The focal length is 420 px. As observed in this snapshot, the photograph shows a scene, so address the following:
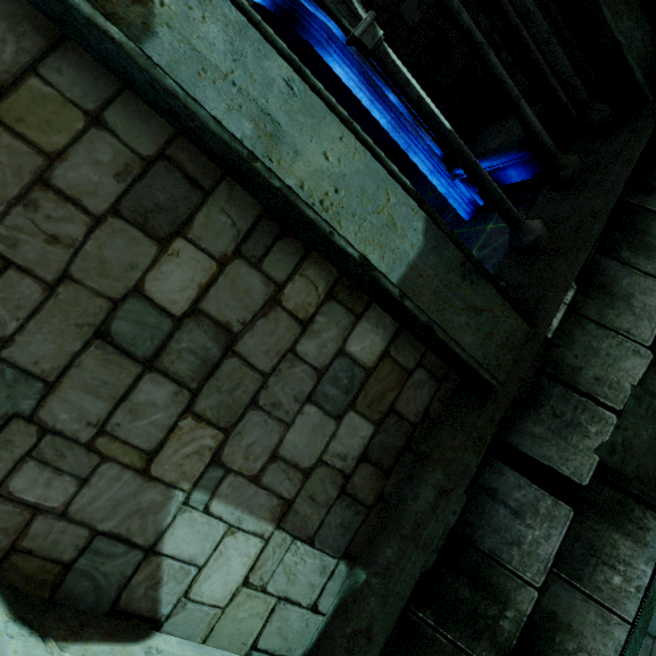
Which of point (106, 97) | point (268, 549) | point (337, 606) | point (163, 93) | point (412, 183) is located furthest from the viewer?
point (412, 183)

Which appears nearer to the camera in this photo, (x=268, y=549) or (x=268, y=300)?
(x=268, y=300)

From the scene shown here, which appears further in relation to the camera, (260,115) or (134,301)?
(134,301)

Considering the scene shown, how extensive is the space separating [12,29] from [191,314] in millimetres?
1649

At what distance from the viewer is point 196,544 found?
2.80 m

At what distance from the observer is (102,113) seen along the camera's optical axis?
2.32m

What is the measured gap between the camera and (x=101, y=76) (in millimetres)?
2298

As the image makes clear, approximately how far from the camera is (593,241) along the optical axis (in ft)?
11.6

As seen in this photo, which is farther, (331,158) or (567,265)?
(567,265)

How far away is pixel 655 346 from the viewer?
3.34 metres

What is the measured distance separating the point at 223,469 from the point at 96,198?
1.79m

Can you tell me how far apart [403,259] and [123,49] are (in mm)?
1835

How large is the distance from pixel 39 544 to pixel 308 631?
1.94 meters

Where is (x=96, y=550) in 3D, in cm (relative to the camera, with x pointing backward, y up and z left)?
(-257, -127, 132)

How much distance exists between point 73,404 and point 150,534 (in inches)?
36.2

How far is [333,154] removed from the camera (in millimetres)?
2456

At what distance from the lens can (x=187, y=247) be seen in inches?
101

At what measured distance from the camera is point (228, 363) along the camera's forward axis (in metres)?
2.77

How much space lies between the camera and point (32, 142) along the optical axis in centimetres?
221

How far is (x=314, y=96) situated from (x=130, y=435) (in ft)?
7.30

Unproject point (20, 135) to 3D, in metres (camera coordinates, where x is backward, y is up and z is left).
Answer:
(-2.19, 0.97, 1.54)

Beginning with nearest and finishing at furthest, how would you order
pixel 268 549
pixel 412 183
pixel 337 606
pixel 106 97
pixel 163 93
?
pixel 163 93
pixel 106 97
pixel 268 549
pixel 337 606
pixel 412 183

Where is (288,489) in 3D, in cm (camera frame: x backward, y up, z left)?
(-303, -112, 27)
